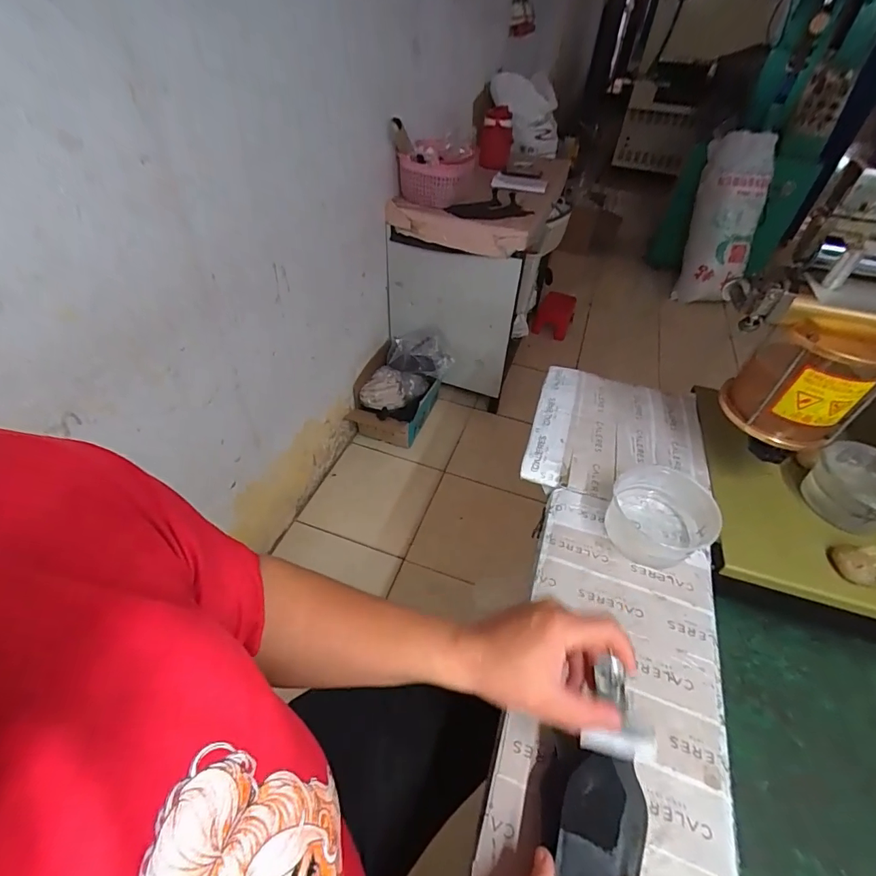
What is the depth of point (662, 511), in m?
0.517
